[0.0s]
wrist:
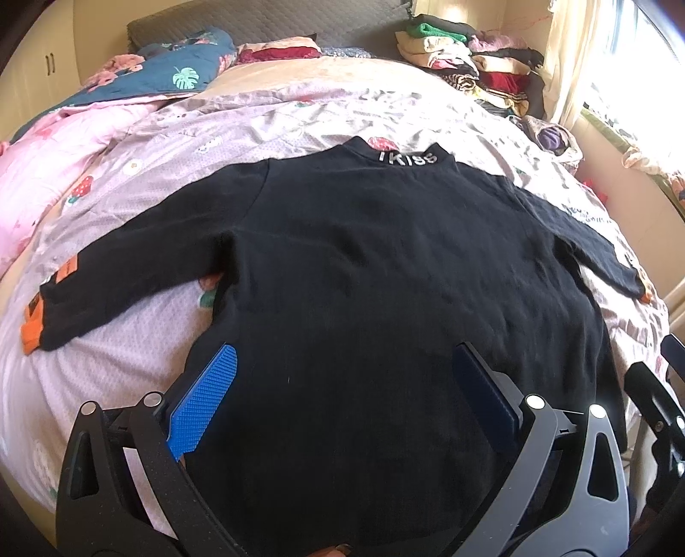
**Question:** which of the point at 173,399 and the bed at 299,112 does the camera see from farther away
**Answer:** bed at 299,112

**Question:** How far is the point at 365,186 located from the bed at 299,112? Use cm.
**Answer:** 29.5

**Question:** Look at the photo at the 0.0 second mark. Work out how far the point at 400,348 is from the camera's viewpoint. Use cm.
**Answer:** 17.2

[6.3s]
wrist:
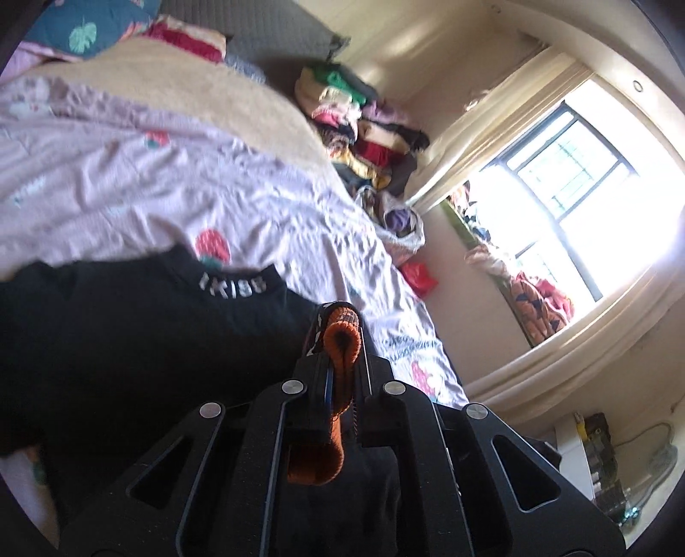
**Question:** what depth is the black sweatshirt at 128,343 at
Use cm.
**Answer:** 15.7

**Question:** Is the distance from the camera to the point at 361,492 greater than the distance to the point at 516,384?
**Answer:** Nope.

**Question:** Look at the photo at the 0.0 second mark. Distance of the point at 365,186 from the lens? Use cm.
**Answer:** 27.1

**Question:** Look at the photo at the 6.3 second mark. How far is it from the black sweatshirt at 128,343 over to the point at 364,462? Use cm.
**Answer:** 27.1

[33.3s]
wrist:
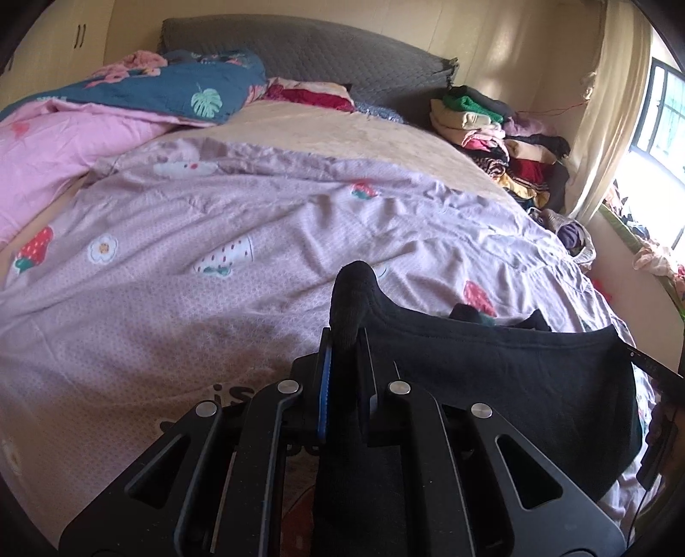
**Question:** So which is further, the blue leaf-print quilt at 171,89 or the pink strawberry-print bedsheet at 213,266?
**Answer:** blue leaf-print quilt

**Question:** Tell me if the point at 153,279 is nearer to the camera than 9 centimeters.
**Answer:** Nope.

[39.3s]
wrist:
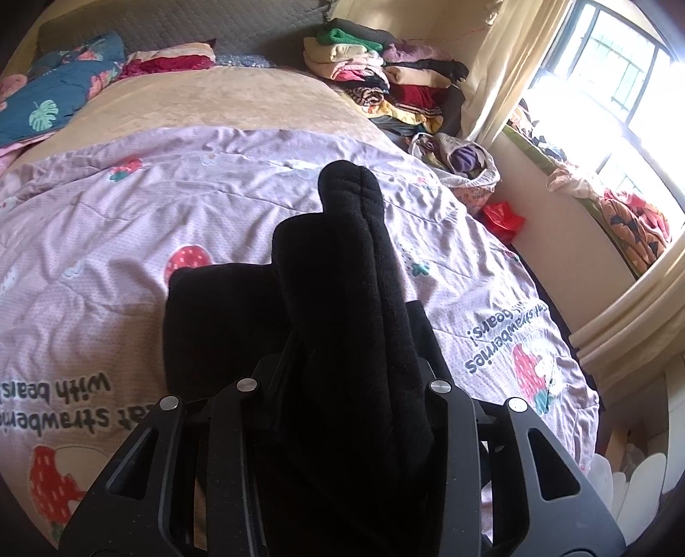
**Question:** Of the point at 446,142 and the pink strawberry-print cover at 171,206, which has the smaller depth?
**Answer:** pink strawberry-print cover at 171,206

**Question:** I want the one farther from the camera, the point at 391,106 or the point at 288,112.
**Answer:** point at 391,106

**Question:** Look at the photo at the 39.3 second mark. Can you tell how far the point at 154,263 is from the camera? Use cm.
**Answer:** 20.9

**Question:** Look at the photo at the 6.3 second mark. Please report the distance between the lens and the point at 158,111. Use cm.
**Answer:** 30.5

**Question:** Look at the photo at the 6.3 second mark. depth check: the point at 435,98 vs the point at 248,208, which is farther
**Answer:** point at 435,98

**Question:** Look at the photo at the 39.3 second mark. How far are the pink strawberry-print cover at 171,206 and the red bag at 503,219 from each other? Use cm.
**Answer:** 148.9

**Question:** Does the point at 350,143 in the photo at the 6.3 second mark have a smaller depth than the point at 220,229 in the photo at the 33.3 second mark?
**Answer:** Nope.

